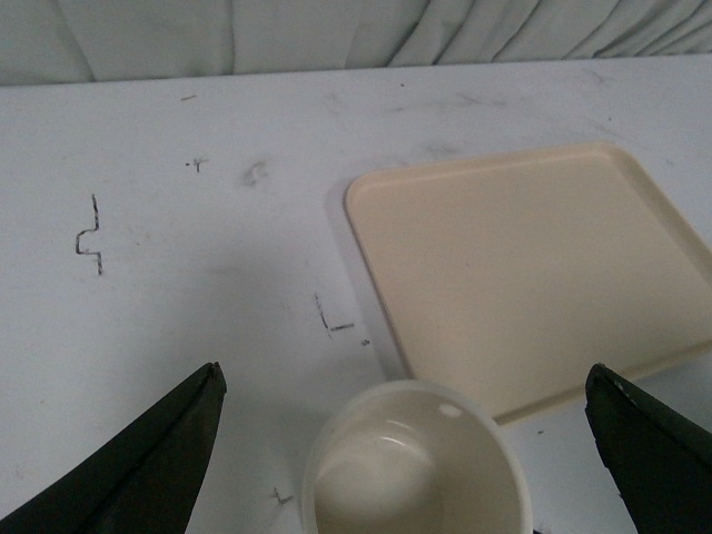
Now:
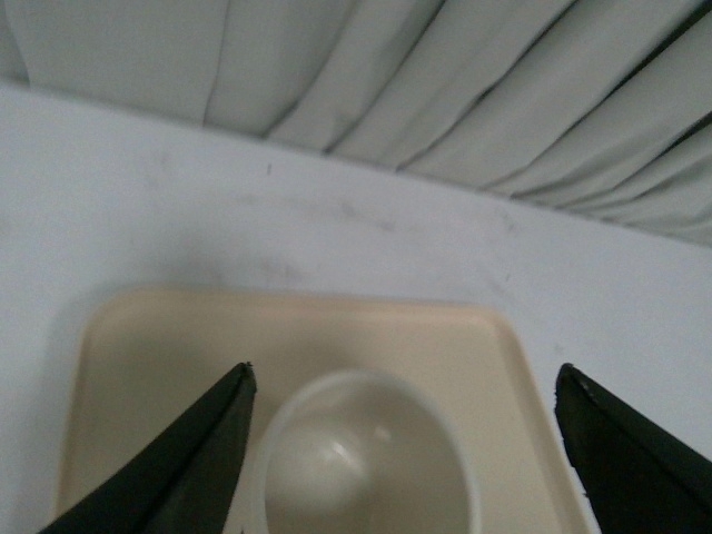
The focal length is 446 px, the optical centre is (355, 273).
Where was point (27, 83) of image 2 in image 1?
[232, 74]
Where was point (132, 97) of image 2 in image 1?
[301, 58]
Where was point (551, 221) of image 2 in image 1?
[634, 67]
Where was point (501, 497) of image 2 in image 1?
[653, 264]
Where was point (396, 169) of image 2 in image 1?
[492, 60]
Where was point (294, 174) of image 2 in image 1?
[420, 84]
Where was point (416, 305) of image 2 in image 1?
[546, 150]
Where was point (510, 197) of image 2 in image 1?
[592, 56]
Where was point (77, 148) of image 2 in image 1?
[280, 105]
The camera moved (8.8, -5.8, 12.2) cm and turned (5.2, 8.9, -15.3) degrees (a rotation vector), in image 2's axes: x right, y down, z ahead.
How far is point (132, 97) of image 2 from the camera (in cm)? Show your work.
Same point in image 1: (301, 58)
Lens distortion: small
With the camera's turn undone = (301, 58) rotated by (-5.2, -8.9, 15.3) degrees = (286, 86)
Disparity in x = 286 - 132 = 154 px
Pixels from centre = 286 - 355 = -69 px
Depth = (focal length * move right - pixels from centre * move ahead) / disparity = (446 * 8.8 - (-69) * 12.2) / 154 = (3924.8 - (-841.8)) / 154 = 4766.6 / 154 = 31.0 cm
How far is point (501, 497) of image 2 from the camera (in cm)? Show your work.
Same point in image 1: (653, 264)
Lens distortion: small
With the camera's turn undone = (653, 264) rotated by (-5.2, -8.9, 15.3) degrees = (552, 368)
Disparity in y = 368 - 497 = -129 px
Pixels from centre = 368 - 273 = 95 px
Depth = (focal length * move down - pixels from centre * move ahead) / disparity = (446 * (-5.8) - 95 * 12.2) / (-129) = (-2586.8 - 1159) / (-129) = -3745.8 / (-129) = 29.0 cm
